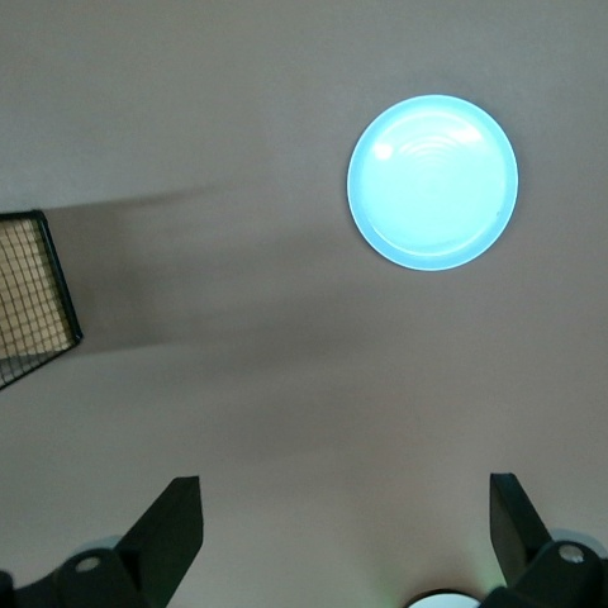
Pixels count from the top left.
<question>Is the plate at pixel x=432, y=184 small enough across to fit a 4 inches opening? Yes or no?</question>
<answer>no</answer>
